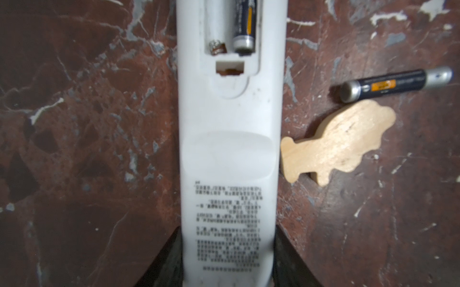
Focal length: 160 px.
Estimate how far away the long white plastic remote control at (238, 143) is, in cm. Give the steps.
Real size ≈ 4.6 cm
Edge pixels: (180, 143), (279, 143)
Size in the image = 279 − 180 = 99 px
Distance from the camera = focal length × real size ÷ size in the image = 160 × 4.6 ÷ 99 = 7.4 cm
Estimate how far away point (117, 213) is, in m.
0.104
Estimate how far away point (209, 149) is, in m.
0.073
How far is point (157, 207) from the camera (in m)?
0.101
